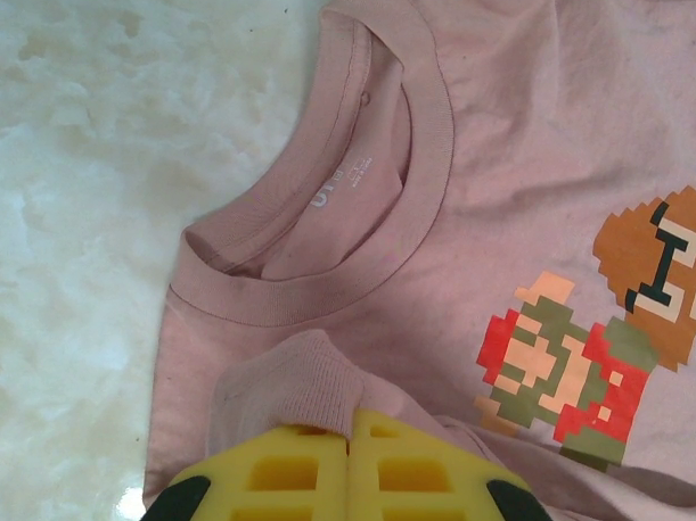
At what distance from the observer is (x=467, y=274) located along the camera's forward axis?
240 millimetres

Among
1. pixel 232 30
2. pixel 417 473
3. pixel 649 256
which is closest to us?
pixel 417 473

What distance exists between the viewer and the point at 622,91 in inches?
10.46

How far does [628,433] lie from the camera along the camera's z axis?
0.245m

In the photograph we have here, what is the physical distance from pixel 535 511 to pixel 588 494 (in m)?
0.215

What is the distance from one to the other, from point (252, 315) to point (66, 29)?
17.2 cm

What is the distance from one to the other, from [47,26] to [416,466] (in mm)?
267

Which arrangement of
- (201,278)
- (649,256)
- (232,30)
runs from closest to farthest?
1. (201,278)
2. (232,30)
3. (649,256)

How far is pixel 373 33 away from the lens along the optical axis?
0.245m

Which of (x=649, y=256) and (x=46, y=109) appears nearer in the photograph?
(x=46, y=109)

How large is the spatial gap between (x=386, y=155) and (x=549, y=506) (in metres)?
0.197

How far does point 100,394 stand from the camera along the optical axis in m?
0.210

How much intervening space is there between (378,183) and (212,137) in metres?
0.088

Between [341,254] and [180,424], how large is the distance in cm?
11.4

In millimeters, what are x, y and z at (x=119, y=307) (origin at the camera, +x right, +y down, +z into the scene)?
(-111, 23, 215)

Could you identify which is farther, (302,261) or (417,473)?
(302,261)

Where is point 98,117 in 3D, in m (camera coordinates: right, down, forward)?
(-0.124, -0.071, 0.222)

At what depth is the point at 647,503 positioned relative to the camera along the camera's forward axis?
0.741 ft

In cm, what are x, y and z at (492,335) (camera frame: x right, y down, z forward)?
(7.7, 4.0, 23.9)

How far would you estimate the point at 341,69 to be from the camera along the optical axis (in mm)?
241

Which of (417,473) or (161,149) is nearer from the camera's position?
(417,473)

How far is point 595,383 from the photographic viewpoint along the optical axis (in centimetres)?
24.5

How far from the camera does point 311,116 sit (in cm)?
23.6
